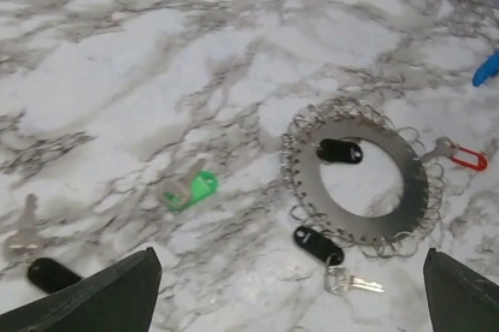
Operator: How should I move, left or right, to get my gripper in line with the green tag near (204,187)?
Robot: Left.
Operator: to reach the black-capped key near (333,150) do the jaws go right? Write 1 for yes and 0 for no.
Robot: 1
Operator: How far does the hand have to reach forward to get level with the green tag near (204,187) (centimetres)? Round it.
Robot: 18 centimetres.
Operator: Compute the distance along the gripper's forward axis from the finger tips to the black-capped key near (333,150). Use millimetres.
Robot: 245 millimetres.
